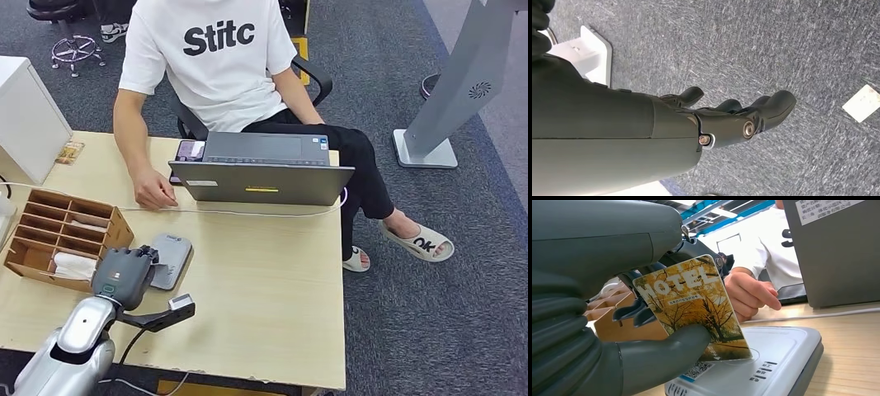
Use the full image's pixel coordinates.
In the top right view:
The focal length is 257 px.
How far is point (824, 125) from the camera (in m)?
0.64
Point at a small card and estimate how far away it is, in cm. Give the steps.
Location: (863, 103)
Edges: (851, 116), (876, 92)
Size in the image = √((876 − 851)² + (116 − 92)²) = 35 px
Actual size ≈ 7.9 cm
Distance from the camera = focal length × actual size ÷ size in the image = 257 × 7.9 ÷ 35 = 58.0 cm
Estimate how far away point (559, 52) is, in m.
1.20
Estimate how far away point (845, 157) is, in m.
0.62
